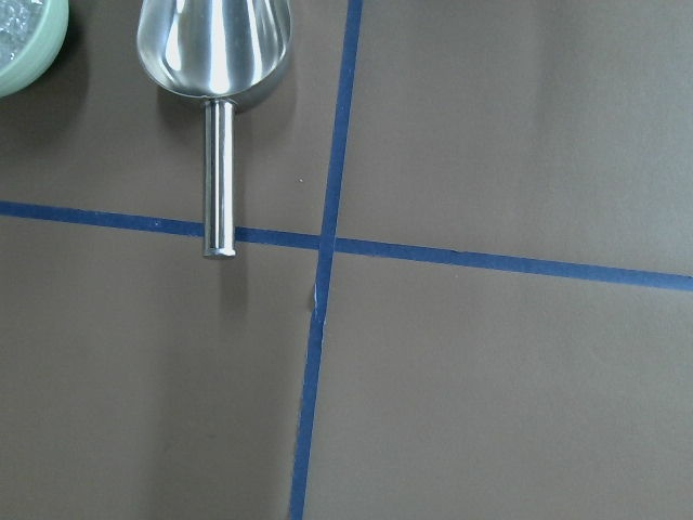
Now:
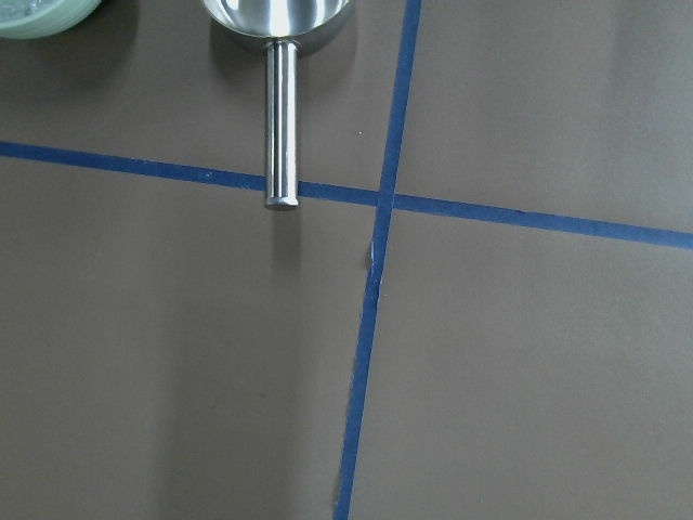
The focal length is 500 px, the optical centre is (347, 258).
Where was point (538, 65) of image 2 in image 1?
[468, 113]
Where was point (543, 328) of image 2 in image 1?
[481, 363]
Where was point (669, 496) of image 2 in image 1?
out of view
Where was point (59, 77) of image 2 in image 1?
[13, 134]
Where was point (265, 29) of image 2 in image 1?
[206, 87]
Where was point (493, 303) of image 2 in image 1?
[432, 340]
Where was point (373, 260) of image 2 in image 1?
[316, 302]
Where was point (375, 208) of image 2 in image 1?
[317, 252]
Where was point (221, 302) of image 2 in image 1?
[171, 346]
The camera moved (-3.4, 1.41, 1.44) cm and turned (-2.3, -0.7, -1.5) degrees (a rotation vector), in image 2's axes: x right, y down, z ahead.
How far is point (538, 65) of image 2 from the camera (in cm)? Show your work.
In image 1: (468, 113)
Lens distortion: small
With the camera's turn undone = (468, 113) rotated by (2.3, 0.7, 1.5) degrees = (480, 94)
Shift in x = 480 − 538 = -58 px
Pixels from centre = 480 − 347 = 133 px
Depth = (focal length × move right − pixels from centre × move ahead) / shift = (500 × (-3.4) − 133 × 1.44) / (-58) = (-1700 − 191.52) / (-58) = -1891.52 / (-58) = 32.6 cm
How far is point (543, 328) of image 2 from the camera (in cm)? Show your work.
In image 1: (481, 363)
Lens distortion: small
With the camera's turn undone = (481, 363) rotated by (2.3, 0.7, 1.5) degrees = (484, 346)
Shift in x = 484 − 543 = -59 px
Pixels from centre = 484 − 347 = 137 px
Depth = (focal length × move right − pixels from centre × move ahead) / shift = (500 × (-3.4) − 137 × 1.44) / (-59) = (-1700 − 197.28) / (-59) = -1897.28 / (-59) = 32.2 cm
